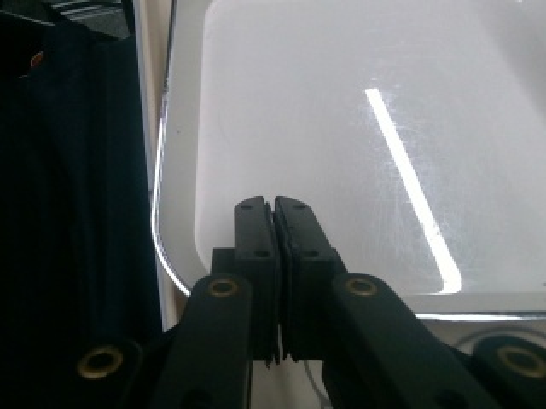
pixel x=209, y=304 observed depth = 6.6 centimetres
depth reading for pixel x=447, y=155 = 13.9 centimetres
pixel x=420, y=89–pixel x=81, y=70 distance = 19.1 centimetres
pixel x=81, y=70 or pixel x=352, y=300 farther away = pixel x=81, y=70
measured depth of pixel x=244, y=19 = 16.2 centimetres
